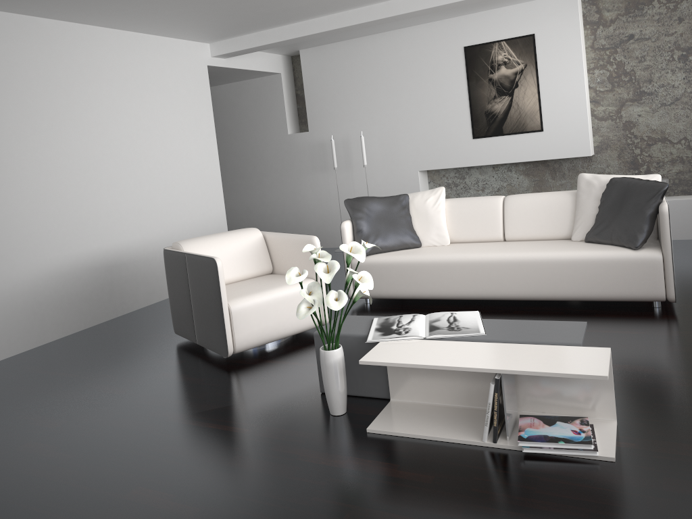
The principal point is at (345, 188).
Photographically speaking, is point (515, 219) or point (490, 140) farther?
point (490, 140)

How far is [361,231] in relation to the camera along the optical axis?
459 centimetres

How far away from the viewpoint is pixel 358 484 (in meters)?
2.15

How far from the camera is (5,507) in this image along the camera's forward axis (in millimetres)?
2268

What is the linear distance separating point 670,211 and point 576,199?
1899mm

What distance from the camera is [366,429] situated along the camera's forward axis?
2.57m

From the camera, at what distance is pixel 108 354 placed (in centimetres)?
407

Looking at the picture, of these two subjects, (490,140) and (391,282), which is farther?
(490,140)

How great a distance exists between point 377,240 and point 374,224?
0.46ft

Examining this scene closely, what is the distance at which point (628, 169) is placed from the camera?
19.9 ft

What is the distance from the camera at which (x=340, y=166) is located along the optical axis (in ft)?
24.0

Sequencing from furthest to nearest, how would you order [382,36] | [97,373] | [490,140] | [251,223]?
[251,223]
[382,36]
[490,140]
[97,373]

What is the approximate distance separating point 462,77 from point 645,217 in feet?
10.3

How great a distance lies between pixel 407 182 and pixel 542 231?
2.61 meters

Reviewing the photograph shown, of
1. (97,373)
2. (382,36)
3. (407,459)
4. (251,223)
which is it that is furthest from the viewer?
(251,223)

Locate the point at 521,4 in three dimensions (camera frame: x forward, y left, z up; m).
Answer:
(6.12, -1.80, 1.89)

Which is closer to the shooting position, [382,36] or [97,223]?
[97,223]

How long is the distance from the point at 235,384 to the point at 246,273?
3.55ft

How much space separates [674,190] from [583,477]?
15.3ft

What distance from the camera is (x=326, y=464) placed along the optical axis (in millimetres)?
2316

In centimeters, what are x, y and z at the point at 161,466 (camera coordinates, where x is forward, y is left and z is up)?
(244, 76, -114)

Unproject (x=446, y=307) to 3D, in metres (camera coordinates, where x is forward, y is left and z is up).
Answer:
(4.29, -0.72, -0.86)

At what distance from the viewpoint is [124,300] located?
5.18 m
